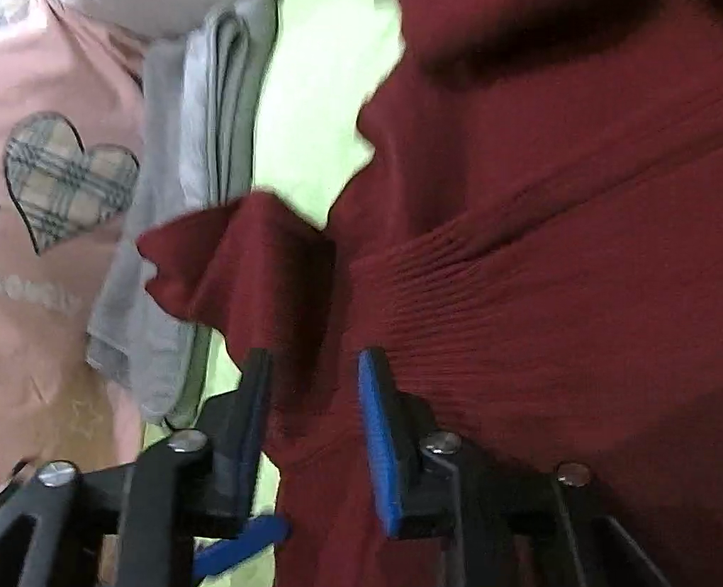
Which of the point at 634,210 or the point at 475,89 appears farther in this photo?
the point at 475,89

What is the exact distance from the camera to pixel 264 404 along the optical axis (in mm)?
95

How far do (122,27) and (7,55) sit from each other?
195 millimetres

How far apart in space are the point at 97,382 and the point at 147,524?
0.57m

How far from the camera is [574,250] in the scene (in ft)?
0.37

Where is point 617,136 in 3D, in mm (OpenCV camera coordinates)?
(75, -42, 104)

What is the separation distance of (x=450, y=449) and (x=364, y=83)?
0.737 feet

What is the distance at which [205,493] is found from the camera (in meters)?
0.07

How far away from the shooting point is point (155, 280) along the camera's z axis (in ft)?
1.34

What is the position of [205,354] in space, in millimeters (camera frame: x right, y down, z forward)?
(-150, 62, 407)

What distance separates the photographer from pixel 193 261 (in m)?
0.37

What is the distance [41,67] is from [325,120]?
497mm

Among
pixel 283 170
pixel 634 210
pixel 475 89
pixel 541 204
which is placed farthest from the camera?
pixel 283 170

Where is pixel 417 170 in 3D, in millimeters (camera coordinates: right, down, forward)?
(22, -47, 164)

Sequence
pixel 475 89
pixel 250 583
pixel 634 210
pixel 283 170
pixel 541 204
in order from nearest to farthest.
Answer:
pixel 634 210, pixel 541 204, pixel 475 89, pixel 250 583, pixel 283 170

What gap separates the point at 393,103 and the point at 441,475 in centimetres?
14.8

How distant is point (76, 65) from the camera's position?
465mm

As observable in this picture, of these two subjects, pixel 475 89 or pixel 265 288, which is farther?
pixel 265 288

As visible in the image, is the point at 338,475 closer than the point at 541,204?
No

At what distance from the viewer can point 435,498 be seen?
0.07 meters

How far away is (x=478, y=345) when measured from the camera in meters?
0.13

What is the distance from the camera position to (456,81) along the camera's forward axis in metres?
0.16

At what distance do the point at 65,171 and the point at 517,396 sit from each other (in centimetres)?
60.0
